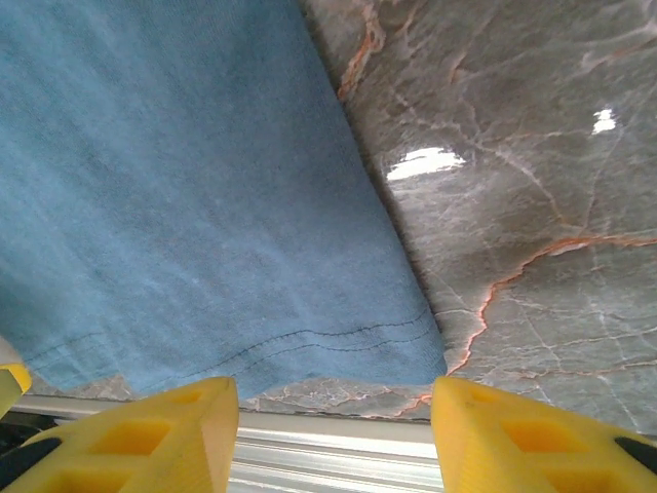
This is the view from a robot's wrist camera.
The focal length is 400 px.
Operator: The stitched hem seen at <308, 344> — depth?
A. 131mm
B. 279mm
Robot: A
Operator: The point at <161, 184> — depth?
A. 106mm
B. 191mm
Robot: A
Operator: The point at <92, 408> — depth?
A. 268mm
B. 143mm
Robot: A
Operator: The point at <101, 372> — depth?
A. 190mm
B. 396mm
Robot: A
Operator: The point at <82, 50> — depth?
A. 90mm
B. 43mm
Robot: A
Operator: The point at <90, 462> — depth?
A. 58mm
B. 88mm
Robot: A
